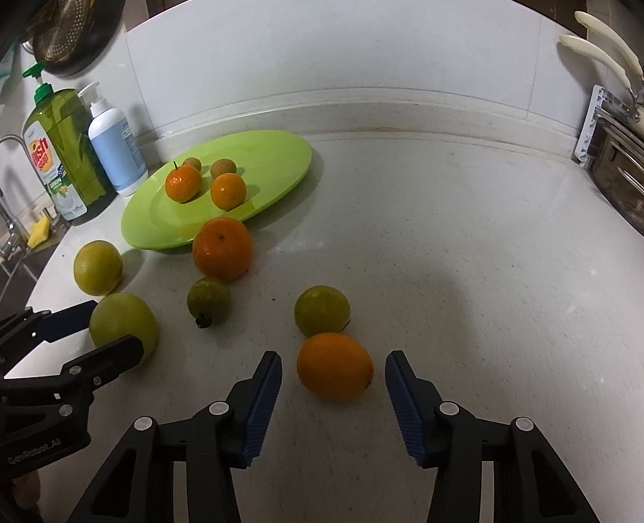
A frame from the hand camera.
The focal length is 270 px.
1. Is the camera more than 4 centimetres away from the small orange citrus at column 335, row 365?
yes
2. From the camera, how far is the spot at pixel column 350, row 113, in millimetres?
319 millimetres
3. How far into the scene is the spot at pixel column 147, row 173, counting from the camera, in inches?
13.0 inches
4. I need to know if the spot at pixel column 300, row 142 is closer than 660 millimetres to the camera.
yes
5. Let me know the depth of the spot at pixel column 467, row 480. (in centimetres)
4.0 centimetres
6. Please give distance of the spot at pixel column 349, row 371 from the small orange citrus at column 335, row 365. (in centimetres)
0.7 centimetres
